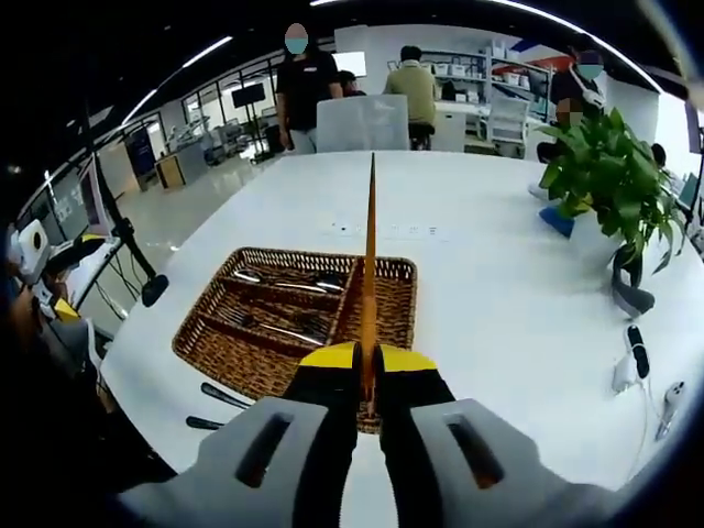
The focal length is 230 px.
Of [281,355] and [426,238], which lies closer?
[281,355]

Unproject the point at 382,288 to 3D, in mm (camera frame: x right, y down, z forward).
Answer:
(30, 72, 380)

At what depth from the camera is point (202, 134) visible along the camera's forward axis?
388.7 centimetres

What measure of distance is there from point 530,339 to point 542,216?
38.1cm

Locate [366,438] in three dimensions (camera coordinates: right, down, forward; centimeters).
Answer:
(0.3, 22.7, 20.4)

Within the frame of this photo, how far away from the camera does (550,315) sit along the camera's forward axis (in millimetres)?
288

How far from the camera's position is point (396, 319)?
33.1cm

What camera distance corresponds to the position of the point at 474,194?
0.613 metres

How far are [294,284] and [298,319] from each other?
7.7 centimetres

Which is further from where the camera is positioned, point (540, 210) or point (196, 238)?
point (196, 238)

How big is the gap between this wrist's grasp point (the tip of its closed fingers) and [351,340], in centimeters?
20.1

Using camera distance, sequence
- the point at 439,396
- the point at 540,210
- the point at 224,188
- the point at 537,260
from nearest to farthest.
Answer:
the point at 439,396
the point at 537,260
the point at 540,210
the point at 224,188

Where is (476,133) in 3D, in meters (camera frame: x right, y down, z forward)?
(1.430, -1.417, 2.465)

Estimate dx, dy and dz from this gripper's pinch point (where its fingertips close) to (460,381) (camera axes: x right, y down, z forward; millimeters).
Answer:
(114, 121, 119)

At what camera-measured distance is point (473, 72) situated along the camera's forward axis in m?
3.668

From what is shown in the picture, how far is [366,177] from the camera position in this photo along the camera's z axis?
752mm

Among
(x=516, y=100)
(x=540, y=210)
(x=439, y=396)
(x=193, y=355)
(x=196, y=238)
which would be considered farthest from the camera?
(x=516, y=100)

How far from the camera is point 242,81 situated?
442.4cm

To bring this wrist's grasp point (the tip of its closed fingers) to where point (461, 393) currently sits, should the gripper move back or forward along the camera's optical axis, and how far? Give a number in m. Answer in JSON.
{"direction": "forward", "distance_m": 0.106}

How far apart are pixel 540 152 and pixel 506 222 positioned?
1123 mm

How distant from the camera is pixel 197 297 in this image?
1.297 ft

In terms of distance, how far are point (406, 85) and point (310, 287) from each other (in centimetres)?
219.5

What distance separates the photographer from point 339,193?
678mm

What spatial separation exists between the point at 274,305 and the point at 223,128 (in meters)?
5.720

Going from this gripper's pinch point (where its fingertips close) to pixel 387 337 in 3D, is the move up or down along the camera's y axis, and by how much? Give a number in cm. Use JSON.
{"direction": "down", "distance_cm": 7.4}

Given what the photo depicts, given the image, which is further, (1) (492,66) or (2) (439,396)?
(1) (492,66)

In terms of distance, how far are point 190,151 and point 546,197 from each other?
5.577 meters
